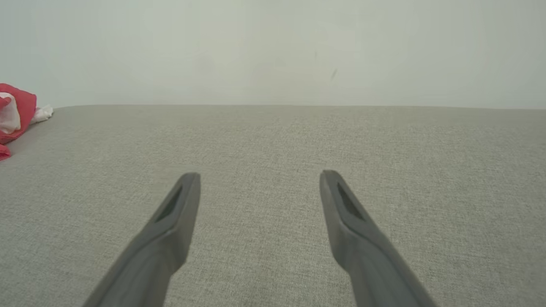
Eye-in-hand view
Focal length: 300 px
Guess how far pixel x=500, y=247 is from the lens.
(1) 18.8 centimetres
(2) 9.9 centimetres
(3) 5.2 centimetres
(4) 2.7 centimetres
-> 1
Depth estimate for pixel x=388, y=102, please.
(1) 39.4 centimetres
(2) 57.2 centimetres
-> 2
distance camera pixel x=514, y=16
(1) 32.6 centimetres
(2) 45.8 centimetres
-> 2
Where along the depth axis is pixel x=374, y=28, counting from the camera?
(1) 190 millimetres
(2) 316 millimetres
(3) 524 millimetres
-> 3
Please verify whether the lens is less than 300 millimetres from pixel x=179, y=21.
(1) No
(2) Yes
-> 1
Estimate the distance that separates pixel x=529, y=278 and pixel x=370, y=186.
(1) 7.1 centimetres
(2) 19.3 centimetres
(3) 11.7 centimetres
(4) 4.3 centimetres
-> 3
